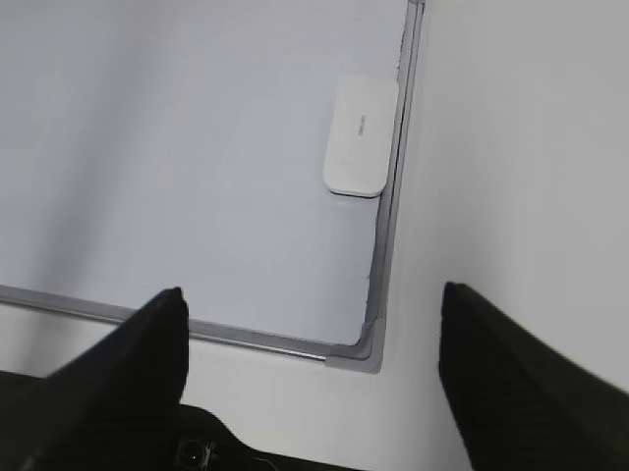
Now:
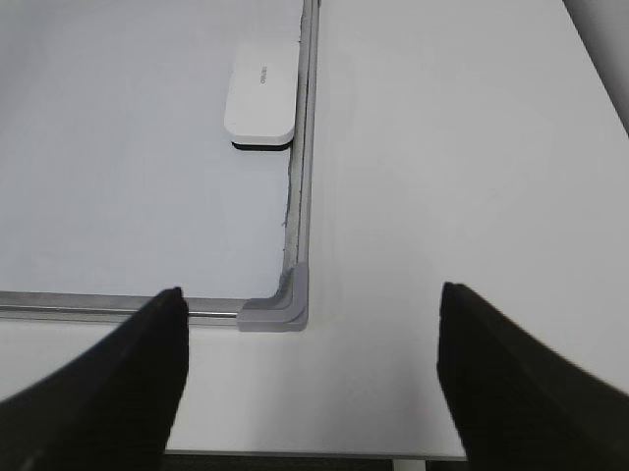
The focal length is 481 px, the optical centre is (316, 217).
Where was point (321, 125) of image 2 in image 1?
[410, 169]
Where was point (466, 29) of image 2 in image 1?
[574, 59]
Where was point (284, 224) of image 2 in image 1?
[368, 277]
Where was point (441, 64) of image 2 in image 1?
[540, 104]
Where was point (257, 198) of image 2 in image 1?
[347, 247]
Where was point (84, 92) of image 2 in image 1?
[200, 116]
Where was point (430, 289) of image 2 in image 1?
hidden
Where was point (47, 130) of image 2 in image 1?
[172, 155]
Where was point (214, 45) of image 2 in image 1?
[316, 66]
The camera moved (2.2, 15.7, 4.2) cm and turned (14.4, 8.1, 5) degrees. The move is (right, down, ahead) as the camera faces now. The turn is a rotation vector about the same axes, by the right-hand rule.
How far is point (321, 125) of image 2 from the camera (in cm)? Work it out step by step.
Match in image 1: (410, 169)
Lens distortion: small
Corrected for the turn = (410, 169) rotated by (-14.4, -8.1, -5) degrees = (342, 285)
Parallax in y = 285 − 125 = 160 px
Pixels from centre = 285 − 217 = 68 px
Depth = (focal length × move down − pixels from centre × move ahead) / parallax = (481 × 15.7 − 68 × 4.2) / 160 = (7551.7 − 285.6) / 160 = 7266.1 / 160 = 45.4 cm
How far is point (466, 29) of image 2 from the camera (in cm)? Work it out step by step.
Match in image 1: (574, 59)
Lens distortion: small
Corrected for the turn = (574, 59) rotated by (-14.4, -8.1, -5) degrees = (474, 174)
Parallax in y = 174 − 29 = 145 px
Pixels from centre = 174 − 217 = -43 px
Depth = (focal length × move down − pixels from centre × move ahead) / parallax = (481 × 15.7 − (-43) × 4.2) / 145 = (7551.7 − (-180.6)) / 145 = 7732.3 / 145 = 53.3 cm
